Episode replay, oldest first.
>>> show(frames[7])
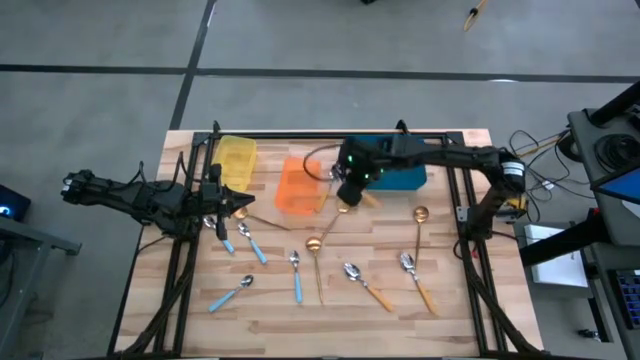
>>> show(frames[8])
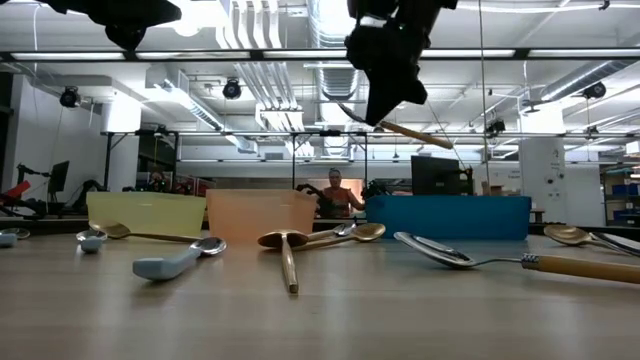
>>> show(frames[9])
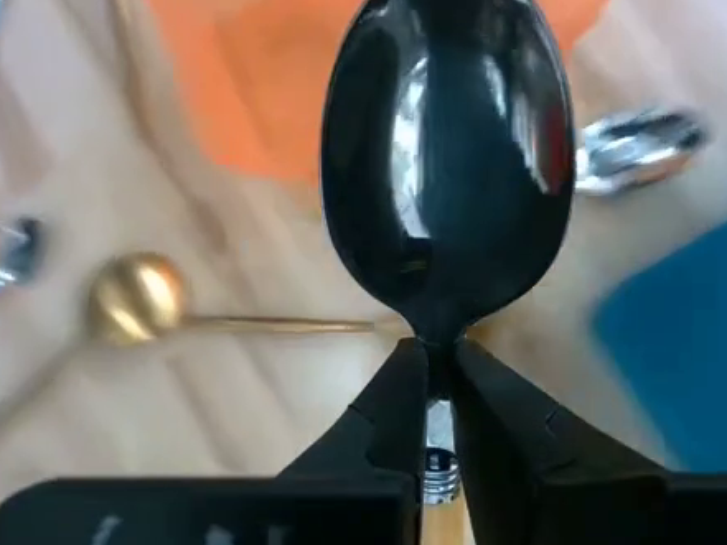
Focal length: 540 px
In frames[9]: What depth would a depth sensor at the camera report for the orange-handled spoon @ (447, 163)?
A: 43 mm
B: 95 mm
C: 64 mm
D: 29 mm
B
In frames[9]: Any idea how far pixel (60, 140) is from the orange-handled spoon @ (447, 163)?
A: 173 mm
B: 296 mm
B
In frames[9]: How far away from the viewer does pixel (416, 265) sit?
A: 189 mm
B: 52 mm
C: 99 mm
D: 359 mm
C
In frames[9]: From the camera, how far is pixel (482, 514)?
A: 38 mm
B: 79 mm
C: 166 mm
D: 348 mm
B
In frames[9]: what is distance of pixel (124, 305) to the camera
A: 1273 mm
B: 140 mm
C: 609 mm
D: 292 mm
D
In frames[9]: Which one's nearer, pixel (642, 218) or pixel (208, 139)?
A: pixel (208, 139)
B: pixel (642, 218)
B
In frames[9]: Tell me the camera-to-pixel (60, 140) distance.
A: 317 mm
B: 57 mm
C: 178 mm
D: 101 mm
A
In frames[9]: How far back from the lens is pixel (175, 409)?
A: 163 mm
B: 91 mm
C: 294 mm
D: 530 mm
C
